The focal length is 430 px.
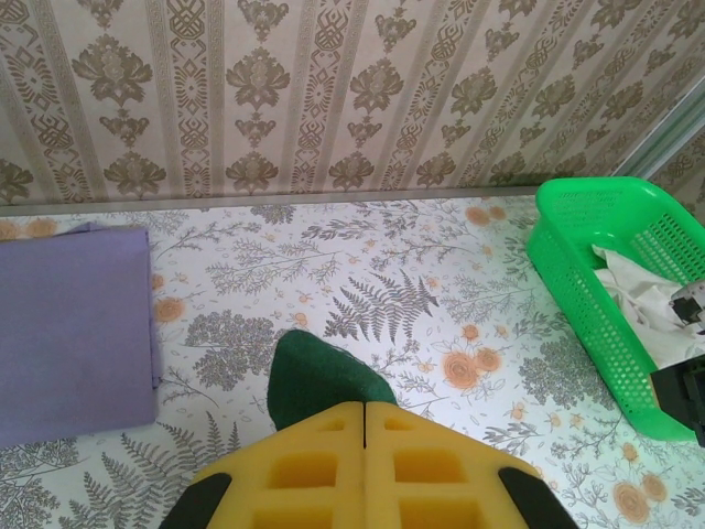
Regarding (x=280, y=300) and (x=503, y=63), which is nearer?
(x=280, y=300)

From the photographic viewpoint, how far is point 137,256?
0.47 meters

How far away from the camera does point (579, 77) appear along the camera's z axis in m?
0.60

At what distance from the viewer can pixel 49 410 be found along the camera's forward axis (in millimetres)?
359

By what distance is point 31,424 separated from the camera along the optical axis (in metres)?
0.35

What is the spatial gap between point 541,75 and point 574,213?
20.9 cm

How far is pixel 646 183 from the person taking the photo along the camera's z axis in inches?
25.99

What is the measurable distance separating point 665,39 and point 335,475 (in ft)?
2.48

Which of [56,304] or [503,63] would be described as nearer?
[56,304]

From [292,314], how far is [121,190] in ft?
0.90

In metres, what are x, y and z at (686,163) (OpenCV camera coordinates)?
(0.575, -0.177, 0.739)

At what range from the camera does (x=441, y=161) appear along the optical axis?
661 millimetres

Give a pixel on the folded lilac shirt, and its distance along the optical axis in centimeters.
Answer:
(72,324), 40.7 centimeters

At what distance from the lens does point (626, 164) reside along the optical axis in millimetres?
806

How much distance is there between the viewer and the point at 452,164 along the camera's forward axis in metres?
0.67

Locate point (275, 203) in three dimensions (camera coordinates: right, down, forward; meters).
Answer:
(-0.112, -0.086, 0.599)

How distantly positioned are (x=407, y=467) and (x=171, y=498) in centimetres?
37.0

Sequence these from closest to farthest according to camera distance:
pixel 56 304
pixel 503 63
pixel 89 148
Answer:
pixel 56 304
pixel 89 148
pixel 503 63
